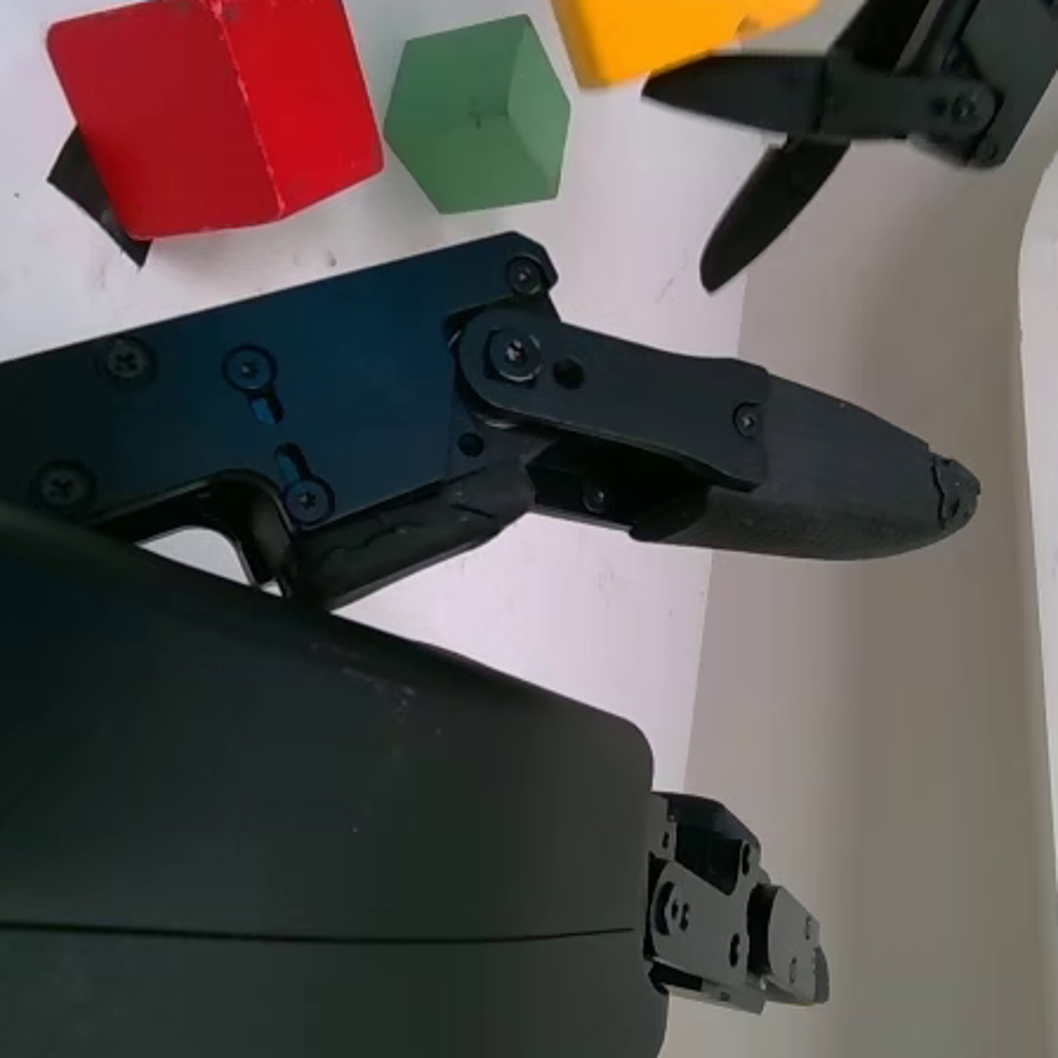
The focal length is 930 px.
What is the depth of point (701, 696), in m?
0.686
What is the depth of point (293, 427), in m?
0.082
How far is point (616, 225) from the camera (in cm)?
54.5
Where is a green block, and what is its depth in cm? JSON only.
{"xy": [479, 109], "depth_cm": 31.4}
